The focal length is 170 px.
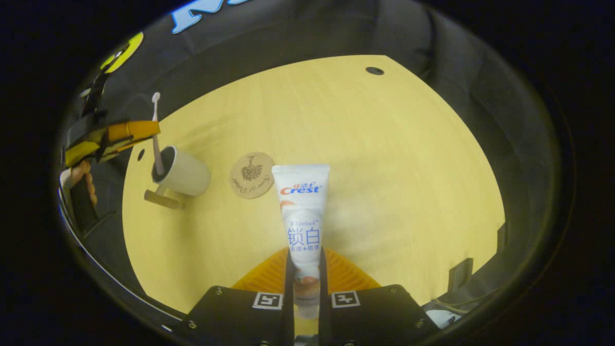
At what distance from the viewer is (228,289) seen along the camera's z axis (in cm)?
6.0

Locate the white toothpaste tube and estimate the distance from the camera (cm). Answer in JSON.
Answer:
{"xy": [303, 213], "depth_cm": 11.1}

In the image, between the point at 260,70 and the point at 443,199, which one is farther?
the point at 260,70

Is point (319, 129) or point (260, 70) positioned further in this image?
point (260, 70)

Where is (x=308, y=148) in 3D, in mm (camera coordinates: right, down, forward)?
(3, -50, 303)

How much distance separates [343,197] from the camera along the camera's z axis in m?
0.259

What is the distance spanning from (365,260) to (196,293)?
0.353m

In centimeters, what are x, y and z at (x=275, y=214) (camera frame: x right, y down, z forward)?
(-5.1, 7.5, 26.2)

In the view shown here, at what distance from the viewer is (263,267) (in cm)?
9.9

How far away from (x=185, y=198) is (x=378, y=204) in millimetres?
383

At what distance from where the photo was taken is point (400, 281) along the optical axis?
18.6cm

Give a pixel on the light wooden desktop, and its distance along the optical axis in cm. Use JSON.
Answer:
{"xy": [397, 161], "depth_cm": 26.8}

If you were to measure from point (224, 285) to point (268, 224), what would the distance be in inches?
6.55

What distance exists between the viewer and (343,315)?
4.5cm

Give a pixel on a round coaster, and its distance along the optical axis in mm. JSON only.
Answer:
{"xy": [252, 175], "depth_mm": 294}

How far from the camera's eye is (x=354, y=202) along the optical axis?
9.94 inches

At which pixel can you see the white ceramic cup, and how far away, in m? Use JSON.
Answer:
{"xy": [183, 172], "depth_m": 0.235}

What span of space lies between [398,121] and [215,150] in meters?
0.396

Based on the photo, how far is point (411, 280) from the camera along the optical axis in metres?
0.182

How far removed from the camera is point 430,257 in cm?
19.1

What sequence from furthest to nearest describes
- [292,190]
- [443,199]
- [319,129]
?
[319,129] > [443,199] > [292,190]

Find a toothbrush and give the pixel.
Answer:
(155,140)
